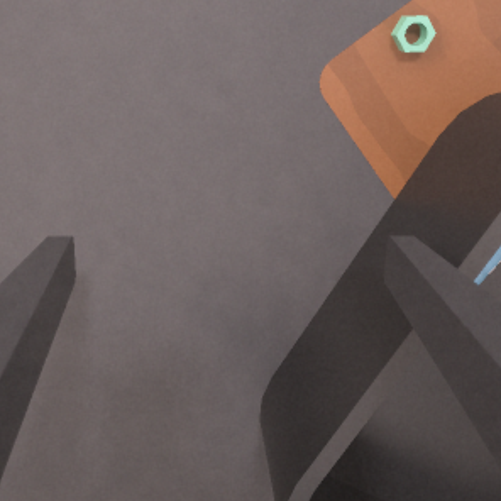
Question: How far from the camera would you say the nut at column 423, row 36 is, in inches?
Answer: about 7.0 inches

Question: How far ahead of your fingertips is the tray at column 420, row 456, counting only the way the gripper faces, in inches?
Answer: about 1.4 inches

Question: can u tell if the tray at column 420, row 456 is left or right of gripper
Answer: right

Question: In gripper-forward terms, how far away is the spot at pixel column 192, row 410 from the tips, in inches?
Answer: about 1.5 inches

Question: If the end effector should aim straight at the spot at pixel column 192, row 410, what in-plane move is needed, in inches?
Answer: left 0.4 inches; down 3.0 inches

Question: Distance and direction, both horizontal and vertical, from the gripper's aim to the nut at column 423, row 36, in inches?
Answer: right 2.2 inches; up 2.0 inches

